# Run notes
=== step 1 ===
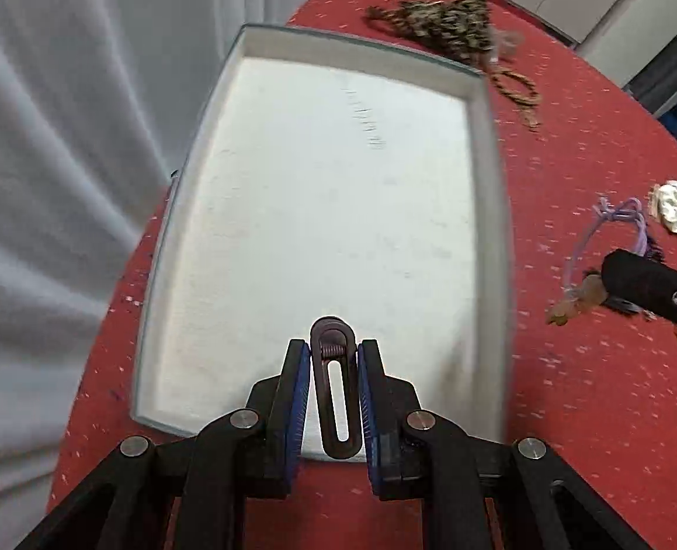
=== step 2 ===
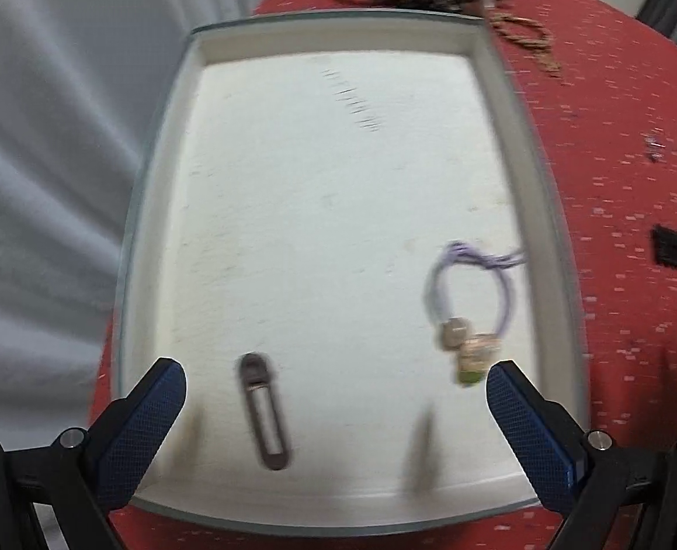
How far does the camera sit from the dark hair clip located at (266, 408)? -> 16.2 cm
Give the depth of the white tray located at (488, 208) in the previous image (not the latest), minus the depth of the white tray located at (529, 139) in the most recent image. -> 7.8 cm
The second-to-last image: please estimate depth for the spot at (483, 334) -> 22.8 cm
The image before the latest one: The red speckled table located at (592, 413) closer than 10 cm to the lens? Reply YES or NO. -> NO
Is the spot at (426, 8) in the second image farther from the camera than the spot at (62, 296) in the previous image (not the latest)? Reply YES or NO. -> NO
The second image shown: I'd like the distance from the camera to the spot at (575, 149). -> 20.4 cm
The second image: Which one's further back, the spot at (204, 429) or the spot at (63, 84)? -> the spot at (63, 84)
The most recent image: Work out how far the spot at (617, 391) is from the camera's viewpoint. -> 15.9 cm
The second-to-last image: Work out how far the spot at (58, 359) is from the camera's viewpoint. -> 51.4 cm
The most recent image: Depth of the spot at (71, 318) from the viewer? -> 40.3 cm
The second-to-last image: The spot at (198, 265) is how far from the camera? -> 21.7 cm
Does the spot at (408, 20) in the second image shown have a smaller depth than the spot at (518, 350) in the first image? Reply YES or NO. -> YES
